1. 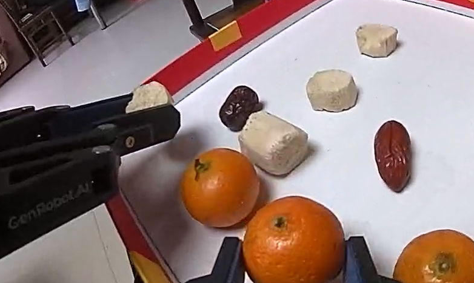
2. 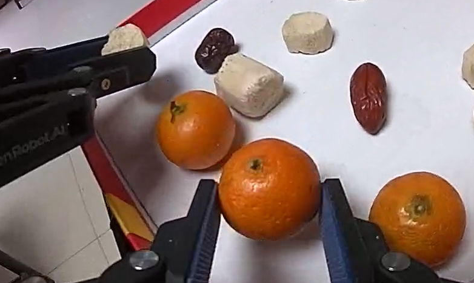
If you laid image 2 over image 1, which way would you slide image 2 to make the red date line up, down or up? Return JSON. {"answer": "down"}
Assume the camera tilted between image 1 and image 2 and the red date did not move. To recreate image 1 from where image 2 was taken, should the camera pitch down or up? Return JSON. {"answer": "up"}
